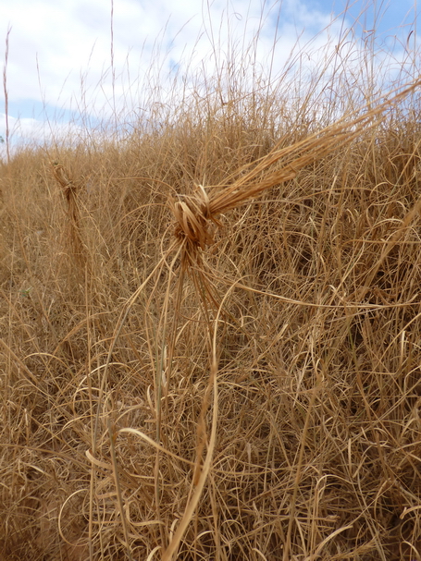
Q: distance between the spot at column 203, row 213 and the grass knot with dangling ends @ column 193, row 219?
0.018 m
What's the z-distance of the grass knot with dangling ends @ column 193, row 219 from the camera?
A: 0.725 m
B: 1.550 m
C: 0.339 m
A: 0.725 m
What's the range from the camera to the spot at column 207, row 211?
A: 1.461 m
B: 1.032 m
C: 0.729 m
C: 0.729 m
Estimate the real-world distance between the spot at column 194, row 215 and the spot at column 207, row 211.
0.020 m
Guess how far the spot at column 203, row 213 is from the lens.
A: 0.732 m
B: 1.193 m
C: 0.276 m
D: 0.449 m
A: 0.732 m
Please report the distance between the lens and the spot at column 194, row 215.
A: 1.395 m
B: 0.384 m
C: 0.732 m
C: 0.732 m
